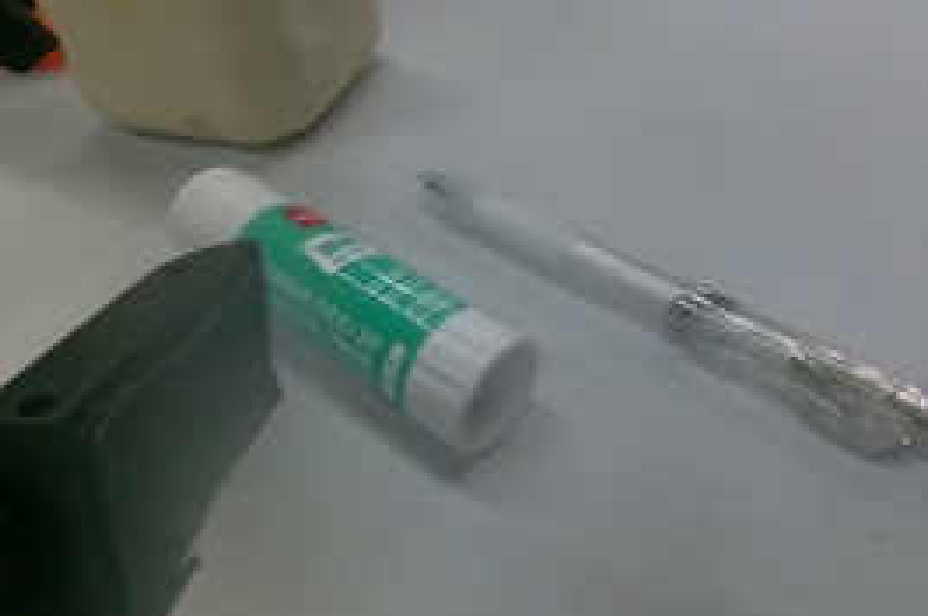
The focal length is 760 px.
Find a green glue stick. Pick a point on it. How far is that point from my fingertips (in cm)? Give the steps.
Where the fingertips would meet: at (601, 263), depth ≈ 11.2 cm
Green glue stick: at (397, 330), depth ≈ 14.6 cm
Ahead = object depth - fingertip depth = 14.6 - 11.2 = 3.4 cm
Right of the fingertips ≈ -3.6 cm
Down from the fingertips ≈ 1.5 cm
Total distance = √(ahead² + right² + down²) = √(3.4² + (-3.6)² + 1.5²) = 5.2 cm
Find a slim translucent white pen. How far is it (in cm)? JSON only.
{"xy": [866, 404], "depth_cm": 15.3}
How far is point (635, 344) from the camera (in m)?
0.172
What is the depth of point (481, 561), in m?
0.135
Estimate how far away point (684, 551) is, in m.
0.135
